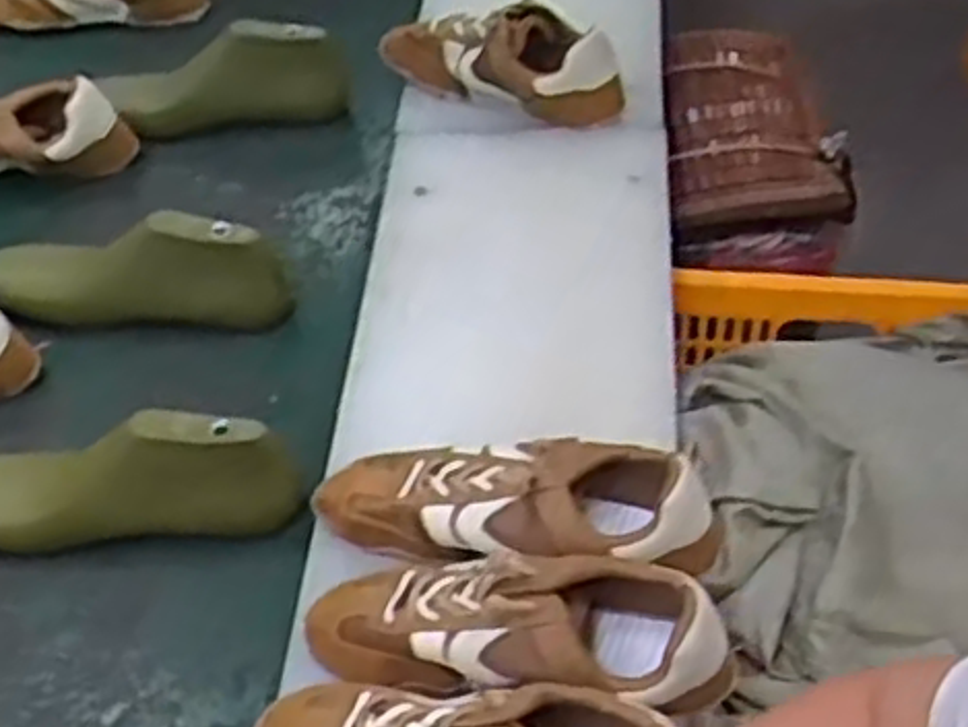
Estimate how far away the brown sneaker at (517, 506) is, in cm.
77.4
